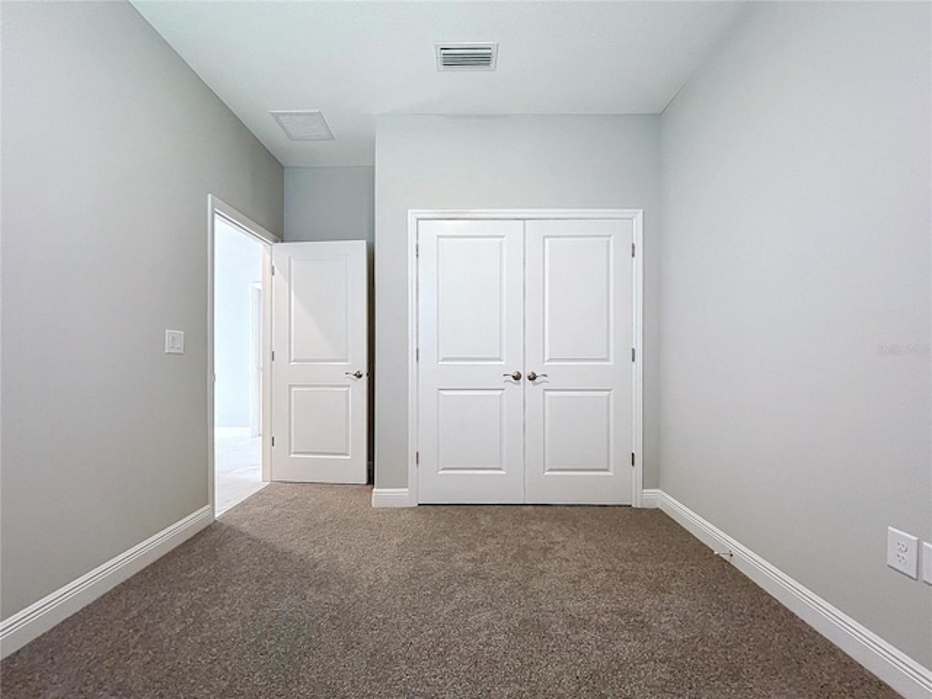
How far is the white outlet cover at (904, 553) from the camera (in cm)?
145.3
